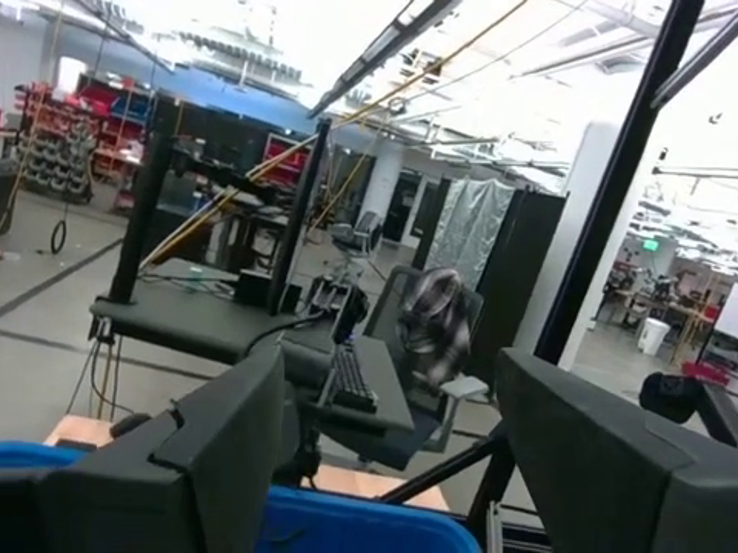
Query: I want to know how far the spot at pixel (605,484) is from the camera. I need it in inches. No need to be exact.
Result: 3 in
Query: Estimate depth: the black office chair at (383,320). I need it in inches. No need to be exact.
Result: 88 in
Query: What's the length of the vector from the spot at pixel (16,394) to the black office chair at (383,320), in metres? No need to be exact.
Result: 1.66 m
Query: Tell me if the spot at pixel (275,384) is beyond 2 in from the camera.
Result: yep
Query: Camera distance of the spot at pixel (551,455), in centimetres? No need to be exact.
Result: 8 cm
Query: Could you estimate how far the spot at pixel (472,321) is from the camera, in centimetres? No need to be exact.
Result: 220 cm
